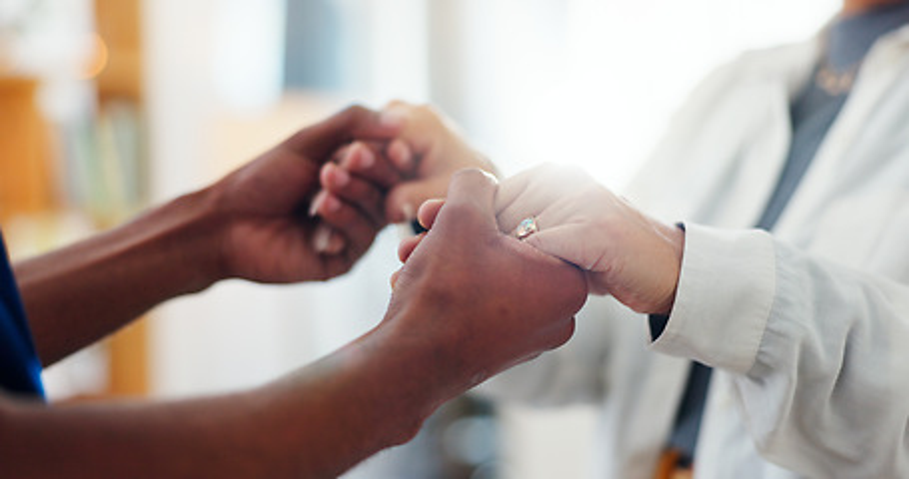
- depth to the coat cuff at [722, 298] (millimetres): 756
